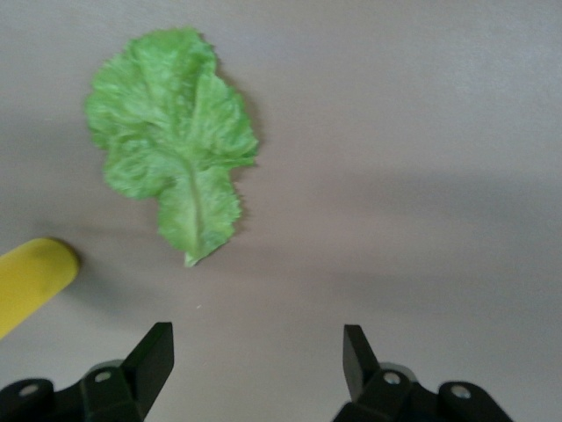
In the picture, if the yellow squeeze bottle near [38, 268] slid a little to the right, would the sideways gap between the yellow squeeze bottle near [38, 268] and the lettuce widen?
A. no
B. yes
A. no
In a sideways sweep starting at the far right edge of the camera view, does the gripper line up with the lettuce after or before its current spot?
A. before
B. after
B. after
